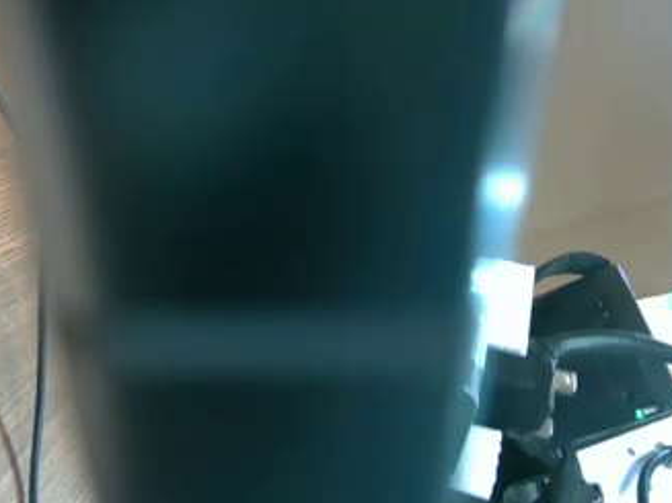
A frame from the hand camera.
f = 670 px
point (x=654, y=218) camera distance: 99.4 cm
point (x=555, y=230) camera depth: 101.0 cm
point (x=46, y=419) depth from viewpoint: 33.0 cm
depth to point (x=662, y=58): 92.8 cm
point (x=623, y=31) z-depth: 92.3 cm
